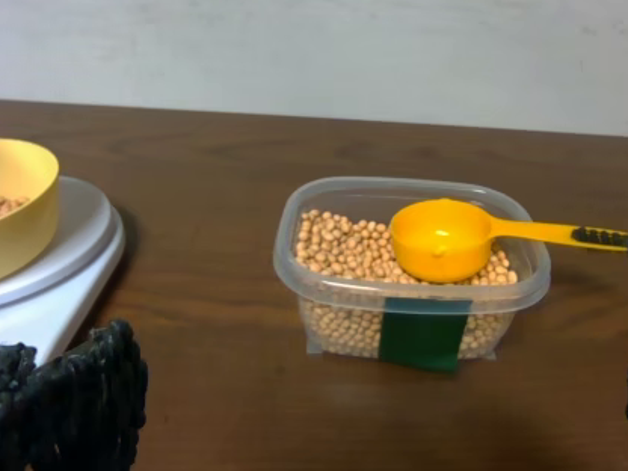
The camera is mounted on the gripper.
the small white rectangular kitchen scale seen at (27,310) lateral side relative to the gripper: left
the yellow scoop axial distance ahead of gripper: 193 mm
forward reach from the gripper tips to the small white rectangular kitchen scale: 153 mm
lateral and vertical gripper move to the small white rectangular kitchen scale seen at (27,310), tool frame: 202 mm left; 104 mm down
